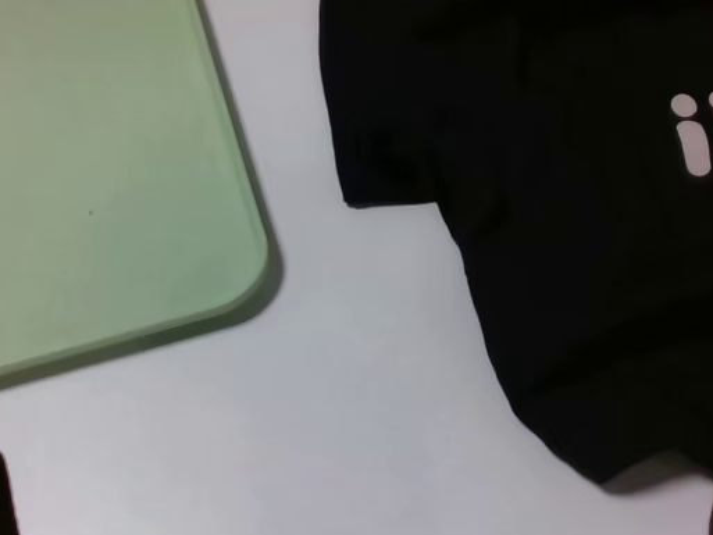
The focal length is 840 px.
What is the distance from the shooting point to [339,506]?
1.165 ft

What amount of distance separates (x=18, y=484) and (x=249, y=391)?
107 millimetres

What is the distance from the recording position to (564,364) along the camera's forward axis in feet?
1.268

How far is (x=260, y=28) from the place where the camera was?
519 millimetres

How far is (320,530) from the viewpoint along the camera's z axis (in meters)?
0.350

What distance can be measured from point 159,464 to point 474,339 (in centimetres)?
15.4

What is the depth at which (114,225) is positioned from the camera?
43.7 cm

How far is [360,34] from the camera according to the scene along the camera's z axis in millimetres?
505

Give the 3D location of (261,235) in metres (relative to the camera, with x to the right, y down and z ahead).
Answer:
(-0.047, -0.016, 0.421)

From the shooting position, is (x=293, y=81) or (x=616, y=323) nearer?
(x=616, y=323)

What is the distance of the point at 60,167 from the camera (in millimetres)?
459

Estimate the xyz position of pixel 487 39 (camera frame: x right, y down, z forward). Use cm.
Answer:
(7.6, -13.2, 50.1)

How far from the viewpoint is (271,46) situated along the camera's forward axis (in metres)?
0.510

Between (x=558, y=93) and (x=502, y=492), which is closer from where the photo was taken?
(x=502, y=492)

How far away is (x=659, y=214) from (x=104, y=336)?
279 millimetres

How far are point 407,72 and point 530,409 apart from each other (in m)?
0.209

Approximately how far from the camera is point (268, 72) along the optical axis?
19.62 inches

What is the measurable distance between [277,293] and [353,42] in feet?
0.570

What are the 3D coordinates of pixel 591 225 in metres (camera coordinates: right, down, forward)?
(0.117, -0.021, 0.429)

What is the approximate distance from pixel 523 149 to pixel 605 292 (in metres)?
0.094
